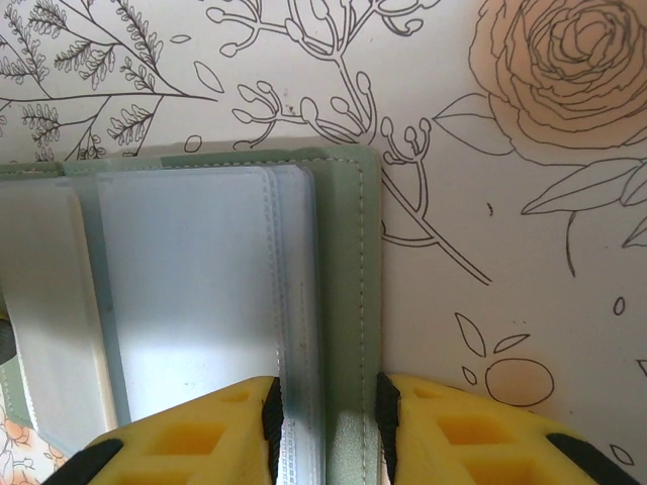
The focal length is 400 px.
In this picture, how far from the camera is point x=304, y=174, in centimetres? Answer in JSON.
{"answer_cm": 8.5}

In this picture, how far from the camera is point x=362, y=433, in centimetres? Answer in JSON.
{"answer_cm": 9.7}

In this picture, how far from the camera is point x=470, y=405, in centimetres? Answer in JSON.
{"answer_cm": 7.2}

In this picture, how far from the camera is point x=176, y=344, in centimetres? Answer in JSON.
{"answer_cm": 10.9}

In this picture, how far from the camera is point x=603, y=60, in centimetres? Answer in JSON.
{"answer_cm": 6.6}

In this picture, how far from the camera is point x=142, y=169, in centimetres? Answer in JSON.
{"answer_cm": 11.3}

